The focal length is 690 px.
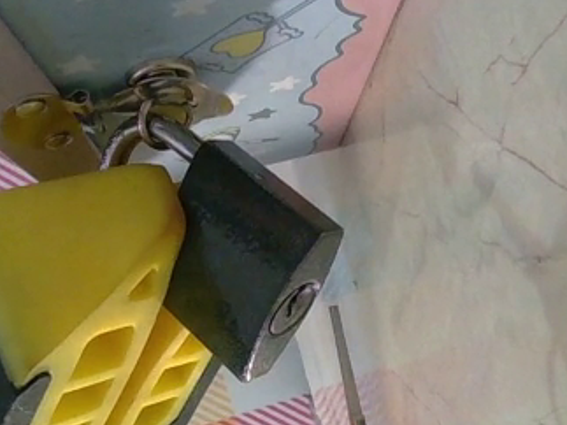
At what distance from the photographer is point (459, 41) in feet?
0.326

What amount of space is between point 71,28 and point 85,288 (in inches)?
1.59

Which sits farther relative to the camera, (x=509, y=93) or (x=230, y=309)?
(x=230, y=309)

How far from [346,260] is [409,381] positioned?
2.52 inches

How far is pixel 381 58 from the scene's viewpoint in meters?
0.139

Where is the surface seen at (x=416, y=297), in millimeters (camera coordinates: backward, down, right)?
(-160, 20, 32)

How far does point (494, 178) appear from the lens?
99mm

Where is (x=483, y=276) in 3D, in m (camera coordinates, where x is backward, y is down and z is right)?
(-0.113, 0.011, 0.034)

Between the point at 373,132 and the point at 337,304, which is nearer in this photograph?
the point at 373,132

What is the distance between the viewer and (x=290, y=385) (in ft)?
2.299

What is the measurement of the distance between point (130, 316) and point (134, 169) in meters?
0.025

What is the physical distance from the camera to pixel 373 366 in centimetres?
24.8

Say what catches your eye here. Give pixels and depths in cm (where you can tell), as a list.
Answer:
- key (351, 397)
- padlock (253, 255): 11.3 cm

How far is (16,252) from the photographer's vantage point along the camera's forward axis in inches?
4.61

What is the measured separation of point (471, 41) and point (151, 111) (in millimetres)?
59

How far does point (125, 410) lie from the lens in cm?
14.1

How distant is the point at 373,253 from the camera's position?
199mm
